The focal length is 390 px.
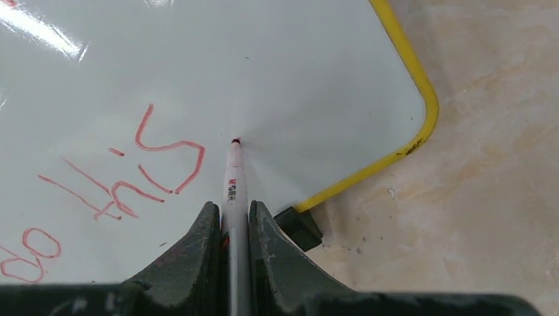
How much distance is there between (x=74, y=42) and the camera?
16.6 centimetres

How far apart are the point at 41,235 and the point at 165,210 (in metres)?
0.082

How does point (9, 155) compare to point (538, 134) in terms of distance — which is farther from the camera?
point (538, 134)

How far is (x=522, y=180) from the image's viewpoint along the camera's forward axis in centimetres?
21.4

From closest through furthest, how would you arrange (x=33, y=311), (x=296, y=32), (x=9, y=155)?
(x=33, y=311), (x=296, y=32), (x=9, y=155)

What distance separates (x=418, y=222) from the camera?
0.751ft

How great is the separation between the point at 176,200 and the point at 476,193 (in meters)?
0.166

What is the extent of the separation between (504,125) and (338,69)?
107mm

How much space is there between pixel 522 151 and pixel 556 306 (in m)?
0.078

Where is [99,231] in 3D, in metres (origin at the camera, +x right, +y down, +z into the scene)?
(-0.109, 0.044, 0.228)

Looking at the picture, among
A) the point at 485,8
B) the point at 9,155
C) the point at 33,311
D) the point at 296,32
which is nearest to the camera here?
the point at 33,311

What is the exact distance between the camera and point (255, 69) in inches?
7.07

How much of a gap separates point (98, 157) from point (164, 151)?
1.41 inches

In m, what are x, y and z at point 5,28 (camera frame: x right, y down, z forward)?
(-0.120, -0.057, 0.160)

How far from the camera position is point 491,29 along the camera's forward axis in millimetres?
237

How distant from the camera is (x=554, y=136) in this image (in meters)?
0.213

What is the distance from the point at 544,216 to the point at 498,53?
94 mm

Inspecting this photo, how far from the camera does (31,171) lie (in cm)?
20.2

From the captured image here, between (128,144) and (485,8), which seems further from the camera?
(485,8)

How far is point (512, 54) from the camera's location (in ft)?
0.753

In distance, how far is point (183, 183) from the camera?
0.698 feet

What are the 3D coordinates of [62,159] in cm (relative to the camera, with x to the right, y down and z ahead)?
(-11.5, 0.1, 19.9)

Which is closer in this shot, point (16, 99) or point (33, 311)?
point (33, 311)
